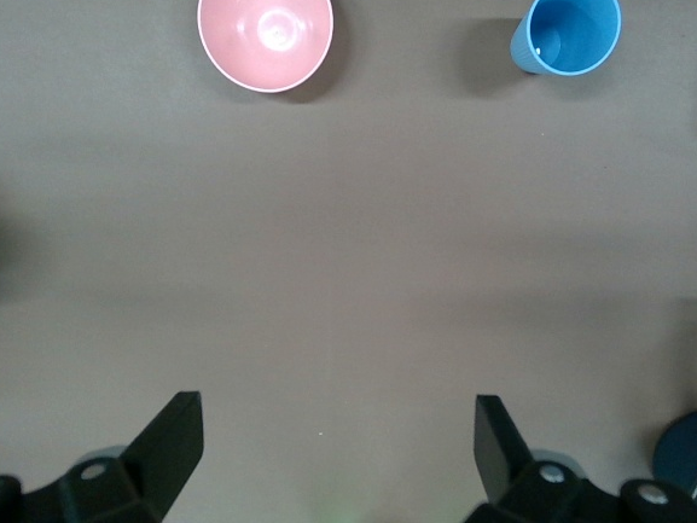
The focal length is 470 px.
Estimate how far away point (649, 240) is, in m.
0.56
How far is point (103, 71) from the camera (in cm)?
52.4
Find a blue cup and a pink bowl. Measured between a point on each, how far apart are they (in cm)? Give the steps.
Blue cup: pixel (568, 33), depth: about 48.7 cm
Pink bowl: pixel (265, 15), depth: about 49.5 cm
Gap across the image: about 32.1 cm
Depth gap = 49.5 - 48.7 = 0.8 cm
Distance = sqrt(gap across the image^2 + depth gap^2) = sqrt(32.1^2 + 0.8^2) = 32.1 cm
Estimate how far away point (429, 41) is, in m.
0.51
